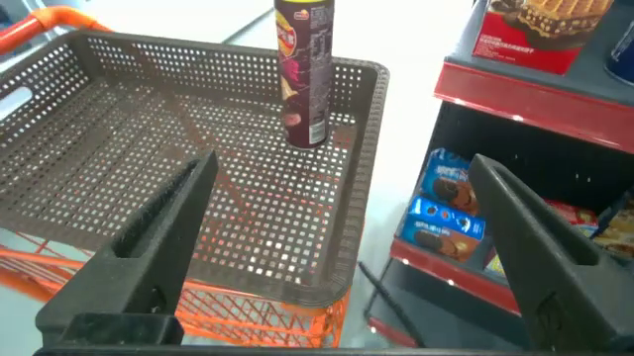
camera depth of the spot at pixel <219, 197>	413mm.
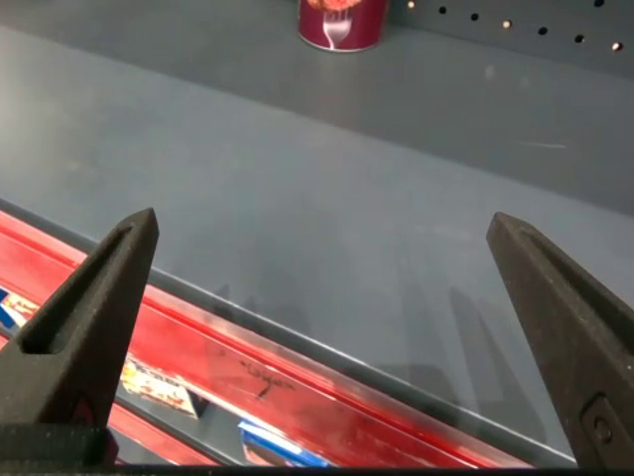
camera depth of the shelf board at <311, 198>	227mm.
